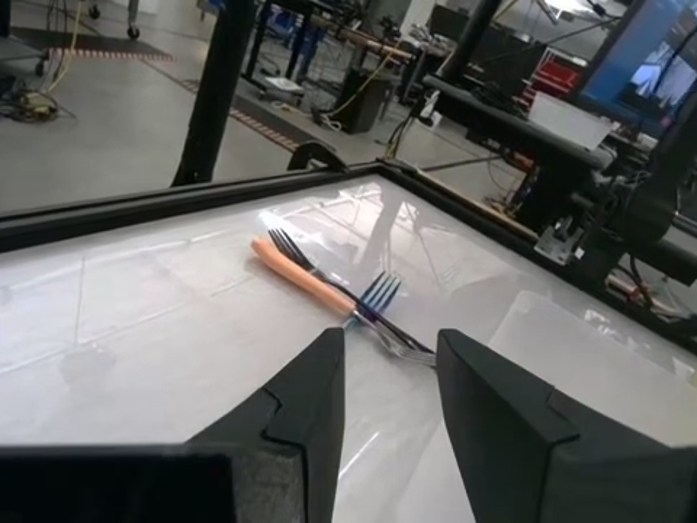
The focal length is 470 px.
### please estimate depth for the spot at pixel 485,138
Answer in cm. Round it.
114

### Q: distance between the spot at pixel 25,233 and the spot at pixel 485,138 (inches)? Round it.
40

